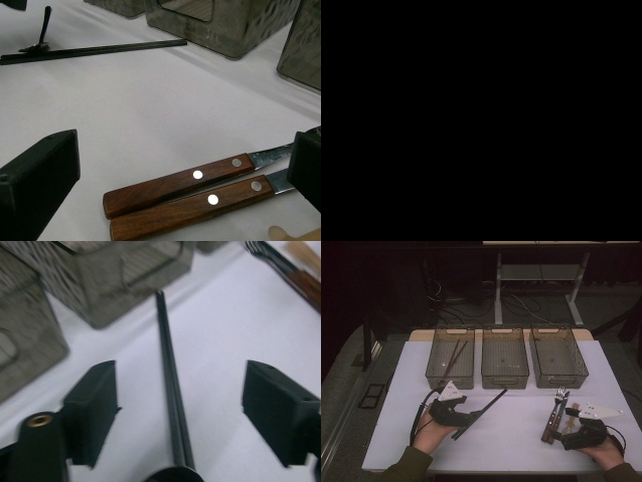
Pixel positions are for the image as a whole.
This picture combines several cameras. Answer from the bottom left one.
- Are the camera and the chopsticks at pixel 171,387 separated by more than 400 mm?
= No
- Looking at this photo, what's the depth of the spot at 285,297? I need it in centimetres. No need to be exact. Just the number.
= 26
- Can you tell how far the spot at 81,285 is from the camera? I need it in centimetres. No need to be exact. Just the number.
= 17
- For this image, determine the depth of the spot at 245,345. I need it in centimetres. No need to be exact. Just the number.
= 22
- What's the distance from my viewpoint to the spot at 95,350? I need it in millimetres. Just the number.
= 200
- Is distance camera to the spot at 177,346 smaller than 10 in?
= Yes
